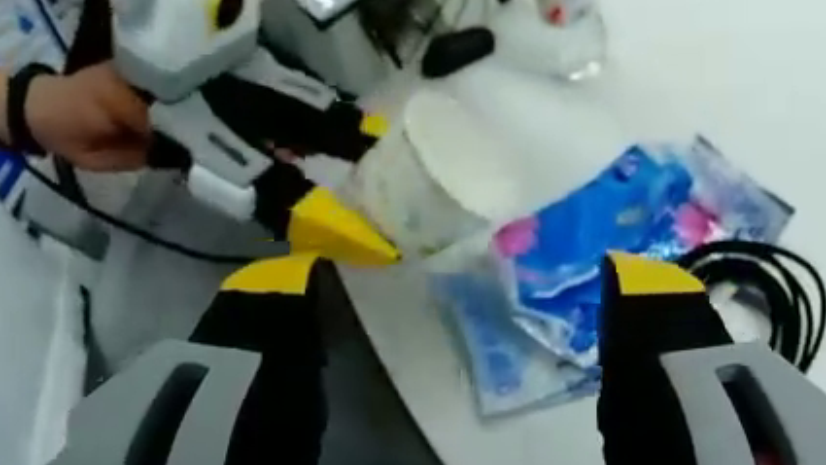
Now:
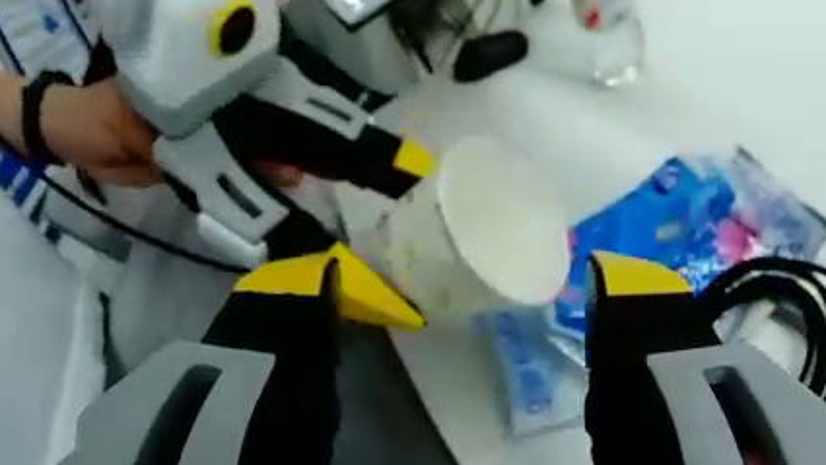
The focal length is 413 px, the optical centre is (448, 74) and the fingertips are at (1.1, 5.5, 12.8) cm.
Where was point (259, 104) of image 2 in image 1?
[239, 82]
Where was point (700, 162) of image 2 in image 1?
[659, 149]
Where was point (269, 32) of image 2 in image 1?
[254, 14]
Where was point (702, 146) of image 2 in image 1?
[661, 135]
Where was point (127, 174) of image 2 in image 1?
[110, 157]
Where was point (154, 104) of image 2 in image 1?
[154, 69]
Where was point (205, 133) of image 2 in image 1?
[196, 99]
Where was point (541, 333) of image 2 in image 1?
[505, 314]
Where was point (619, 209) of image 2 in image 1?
[579, 197]
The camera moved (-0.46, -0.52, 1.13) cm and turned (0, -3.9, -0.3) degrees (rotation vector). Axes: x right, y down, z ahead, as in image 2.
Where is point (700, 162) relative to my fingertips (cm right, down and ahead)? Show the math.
Same point in image 1: (659, 149)
Lens distortion: too large to triangulate
Depth ≈ 23.5 cm
Right of the camera ≈ 16.9 cm
Down from the camera ≈ 5.9 cm
From the fingertips = (right, down, depth) - fingertips = (16.9, 5.9, 23.5) - (1.1, 5.5, 12.8) = (15.8, 0.4, 10.7) cm
If I closed now, would that point be between the fingertips? no
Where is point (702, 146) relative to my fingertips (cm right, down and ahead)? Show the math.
Same point in image 1: (661, 135)
Lens distortion: too large to triangulate
Depth ≈ 27.0 cm
Right of the camera ≈ 19.5 cm
Down from the camera ≈ 5.5 cm
From the fingertips = (right, down, depth) - fingertips = (19.5, 5.5, 27.0) - (1.1, 5.5, 12.8) = (18.4, 0.0, 14.2) cm
If I closed now, would that point be between the fingertips? no
